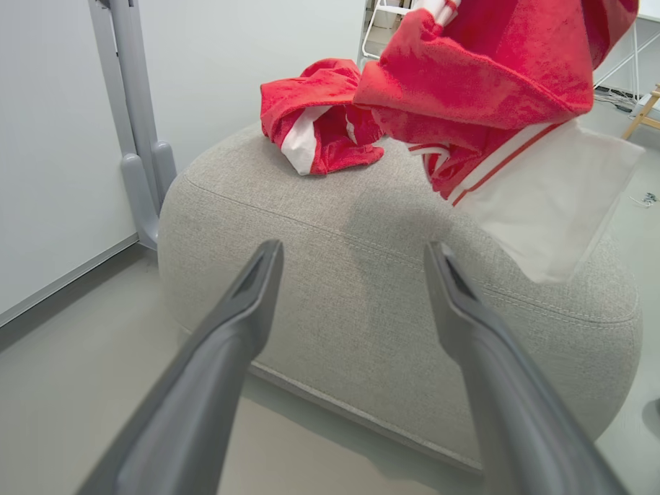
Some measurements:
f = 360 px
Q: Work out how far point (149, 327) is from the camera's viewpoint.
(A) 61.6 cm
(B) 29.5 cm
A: (A)
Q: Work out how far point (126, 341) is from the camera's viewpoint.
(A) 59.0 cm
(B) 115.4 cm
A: (A)
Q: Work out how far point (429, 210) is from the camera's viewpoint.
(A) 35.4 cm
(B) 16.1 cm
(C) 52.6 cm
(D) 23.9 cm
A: (A)
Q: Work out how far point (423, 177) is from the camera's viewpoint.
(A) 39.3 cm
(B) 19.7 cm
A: (A)
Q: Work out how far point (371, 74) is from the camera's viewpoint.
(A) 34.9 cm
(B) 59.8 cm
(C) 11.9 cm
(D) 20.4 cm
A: (D)
